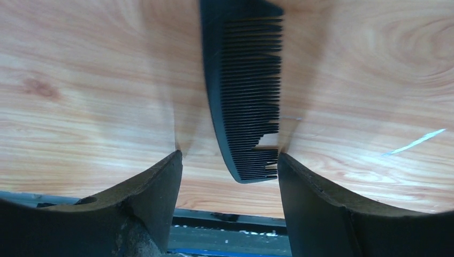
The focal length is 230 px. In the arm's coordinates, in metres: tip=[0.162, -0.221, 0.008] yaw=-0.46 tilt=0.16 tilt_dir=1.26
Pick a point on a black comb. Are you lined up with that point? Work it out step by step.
Black comb: at (241, 29)
Where the gripper would land: (229, 157)
Error right in the image ≈ 0.004 m
Error up in the image ≈ 0.081 m
Image right, in the arm's axes = (cos(yaw), sin(yaw)) = (cos(-0.46), sin(-0.46)) = (0.896, -0.444)
Image up, in the arm's axes = (-sin(yaw), cos(yaw)) = (0.444, 0.896)
Move = error right * image right + error up * image up = 0.004 * (0.896, -0.444) + 0.081 * (0.444, 0.896) = (0.040, 0.071) m
Target = tip + move = (0.162, -0.221) + (0.040, 0.071) = (0.202, -0.150) m
Distance to move = sqrt(0.040^2 + 0.071^2) = 0.081 m
Lined up (within 0.02 m)? 0.081 >= 0.02, so no
